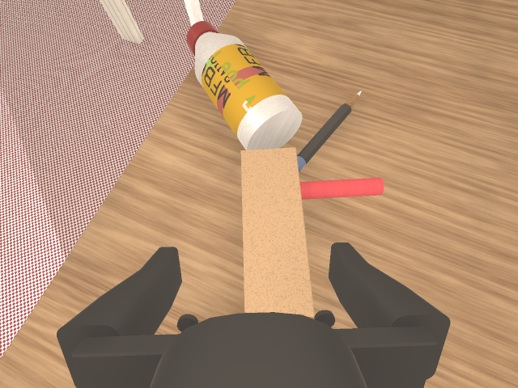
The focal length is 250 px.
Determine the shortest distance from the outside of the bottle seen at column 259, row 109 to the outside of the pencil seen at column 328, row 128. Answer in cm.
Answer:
1.3 centimetres
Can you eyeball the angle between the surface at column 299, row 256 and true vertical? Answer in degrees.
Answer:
90 degrees
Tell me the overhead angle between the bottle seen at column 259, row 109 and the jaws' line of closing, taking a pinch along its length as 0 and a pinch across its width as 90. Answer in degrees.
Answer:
60 degrees
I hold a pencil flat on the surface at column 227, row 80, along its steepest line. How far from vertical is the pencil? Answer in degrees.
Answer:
60 degrees
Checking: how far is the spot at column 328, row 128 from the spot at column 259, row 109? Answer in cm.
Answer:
7.0 centimetres
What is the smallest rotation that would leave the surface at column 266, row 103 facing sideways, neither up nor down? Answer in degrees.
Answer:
89 degrees
